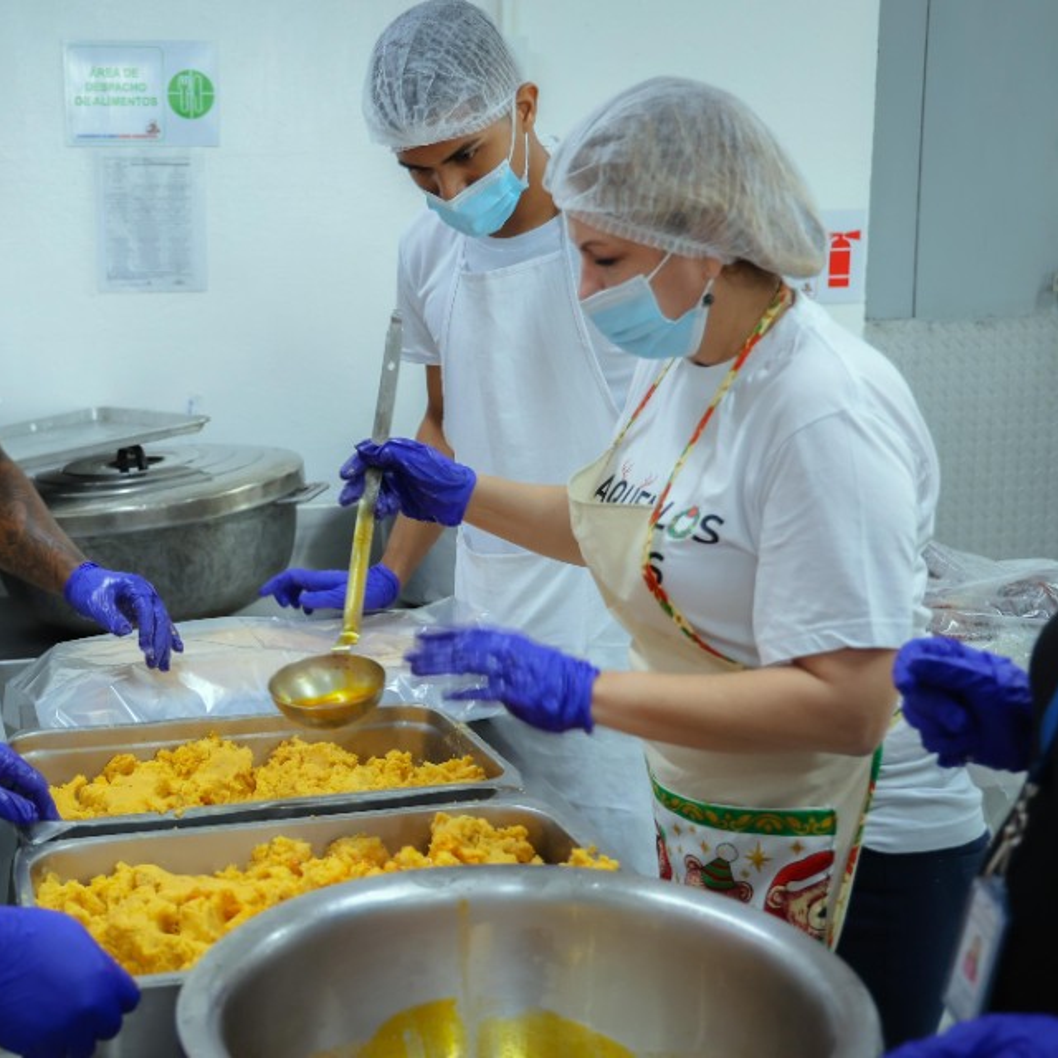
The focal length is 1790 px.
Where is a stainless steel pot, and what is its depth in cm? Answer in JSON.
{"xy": [176, 524], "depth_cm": 233.3}
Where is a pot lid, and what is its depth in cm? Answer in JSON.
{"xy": [166, 485], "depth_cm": 238.4}
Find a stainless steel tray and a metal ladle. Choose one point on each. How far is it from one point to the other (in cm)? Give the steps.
Stainless steel tray: at (265, 734), depth ≈ 193.8 cm
Metal ladle: at (346, 670), depth ≈ 188.1 cm
Gap in the image plane ≈ 11.5 cm
Depth gap = 193.8 - 188.1 = 5.7 cm
Total distance = √(gap in the image plane² + depth gap²) = √(11.5² + 5.7²) = 12.8 cm
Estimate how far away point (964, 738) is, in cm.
147.6
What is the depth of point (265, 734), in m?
1.94
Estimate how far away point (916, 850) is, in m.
1.73
